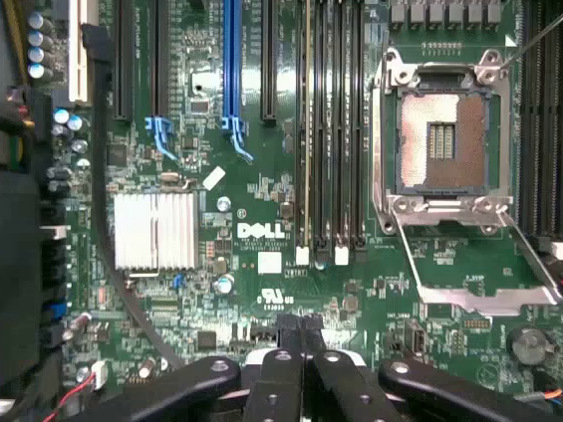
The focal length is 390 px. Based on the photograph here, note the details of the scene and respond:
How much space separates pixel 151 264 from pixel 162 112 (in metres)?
0.08

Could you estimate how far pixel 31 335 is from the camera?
0.19 metres

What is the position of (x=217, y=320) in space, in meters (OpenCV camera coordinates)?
(-0.036, 0.061, 0.219)

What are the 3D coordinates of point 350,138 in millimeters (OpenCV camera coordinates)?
(36, -38, 209)

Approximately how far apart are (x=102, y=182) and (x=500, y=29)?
0.23 m

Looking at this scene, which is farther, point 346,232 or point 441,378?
point 346,232

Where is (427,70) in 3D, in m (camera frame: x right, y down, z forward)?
(0.078, -0.075, 0.208)

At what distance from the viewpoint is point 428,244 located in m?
0.21

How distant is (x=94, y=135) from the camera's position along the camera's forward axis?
0.20 m

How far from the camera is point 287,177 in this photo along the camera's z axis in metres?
0.21

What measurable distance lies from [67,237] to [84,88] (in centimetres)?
8.0

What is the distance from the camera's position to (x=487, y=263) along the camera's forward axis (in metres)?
0.22

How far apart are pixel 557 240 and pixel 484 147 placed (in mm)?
65

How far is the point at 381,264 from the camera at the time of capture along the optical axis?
0.22 m

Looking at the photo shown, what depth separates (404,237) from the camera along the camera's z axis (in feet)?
0.69

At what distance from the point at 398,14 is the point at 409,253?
0.411ft

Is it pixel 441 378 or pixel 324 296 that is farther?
pixel 324 296

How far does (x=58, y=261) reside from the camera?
8.17 inches

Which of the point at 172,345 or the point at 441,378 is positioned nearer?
the point at 441,378

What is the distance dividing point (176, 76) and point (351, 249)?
13.2cm

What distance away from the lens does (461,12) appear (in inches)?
7.98
